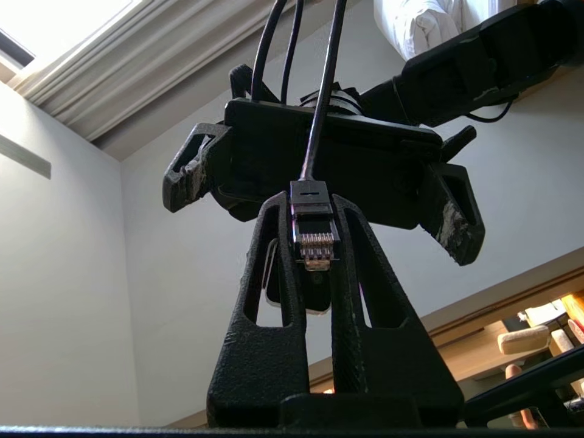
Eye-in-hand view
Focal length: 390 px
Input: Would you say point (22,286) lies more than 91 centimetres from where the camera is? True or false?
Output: true
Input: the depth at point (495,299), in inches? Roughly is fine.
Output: Estimated at 59 inches.
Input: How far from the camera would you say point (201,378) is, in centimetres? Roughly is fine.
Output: The camera is 191 centimetres from point (201,378).
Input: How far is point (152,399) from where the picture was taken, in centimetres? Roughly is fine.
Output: Point (152,399) sits about 197 centimetres away.
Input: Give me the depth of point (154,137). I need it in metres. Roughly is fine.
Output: Depth: 2.83 metres.
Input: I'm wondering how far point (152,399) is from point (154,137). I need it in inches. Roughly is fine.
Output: It comes to 70 inches.
